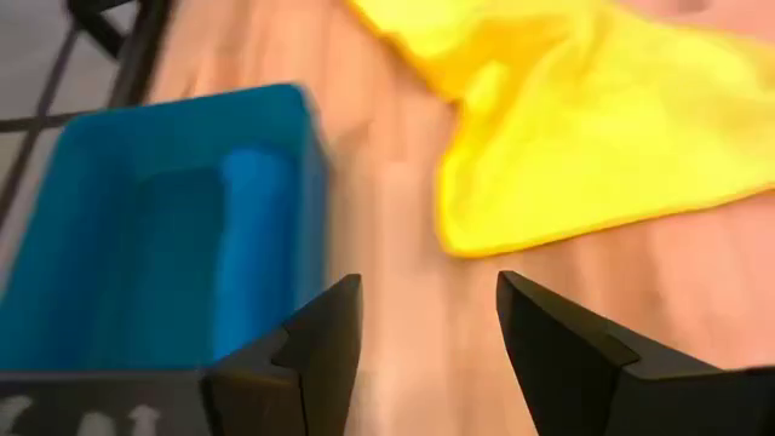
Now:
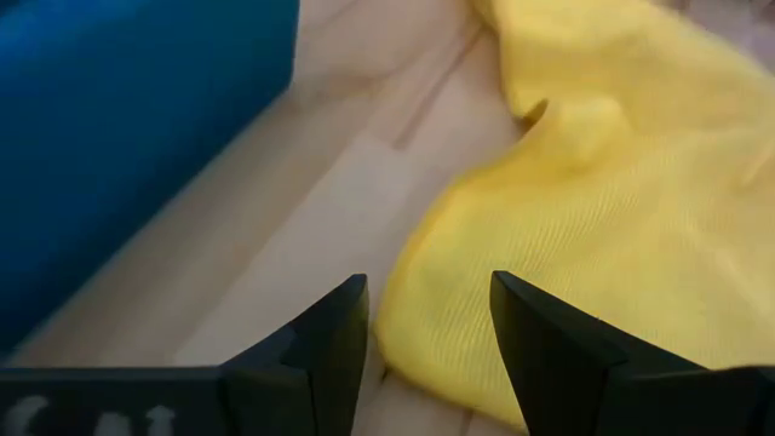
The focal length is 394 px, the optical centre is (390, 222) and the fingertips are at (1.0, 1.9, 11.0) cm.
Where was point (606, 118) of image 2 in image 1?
[495, 79]
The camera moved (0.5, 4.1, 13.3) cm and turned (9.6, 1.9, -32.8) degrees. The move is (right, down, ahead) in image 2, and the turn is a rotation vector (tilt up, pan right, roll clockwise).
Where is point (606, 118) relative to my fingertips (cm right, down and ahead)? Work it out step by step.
Match in image 1: (495, 79)
Lens distortion: small
Without the rotation = (495, 79) rotated by (-9.6, -1.9, 32.8) degrees = (519, 219)
Disparity in y = 219 - 118 = 101 px
Pixels from centre = 219 - 222 = -3 px
Depth = (focal length * move down - pixels from centre * move ahead) / disparity = (394 * 4.1 - (-3) * 13.3) / 101 = (1615.4 - (-39.9)) / 101 = 1655.3 / 101 = 16.4 cm
Right of the camera = (x - centre x) * depth / focal length = (606 - 390) * 16.4 / 394 = 9.0 cm
Down from the camera = (y - centre y) * depth / focal length = (118 - 222) * 16.4 / 394 = -4.3 cm
Offset = (right, down, depth) - fingertips = (9.0, -4.3, 16.4) - (1.0, 1.9, 11.0) = (8.0, -6.2, 5.4) cm
Between the fingers? no
